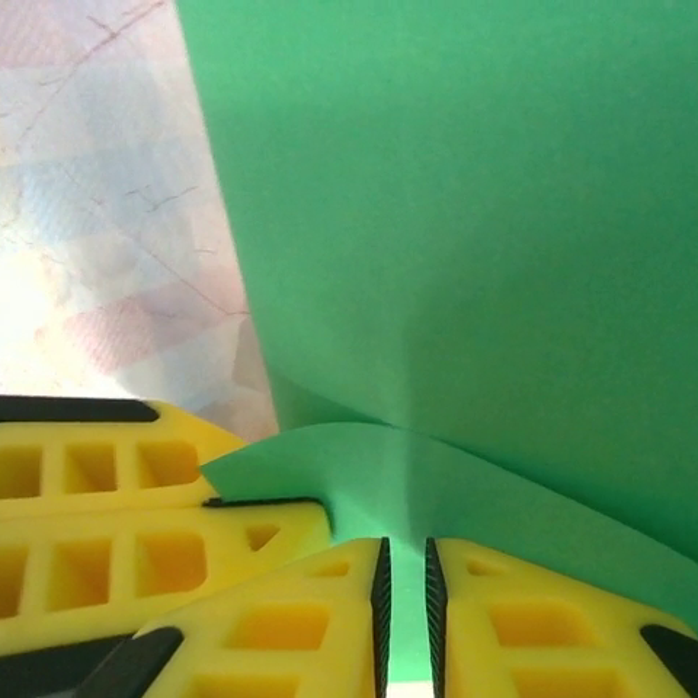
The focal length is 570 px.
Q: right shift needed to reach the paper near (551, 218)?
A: Yes
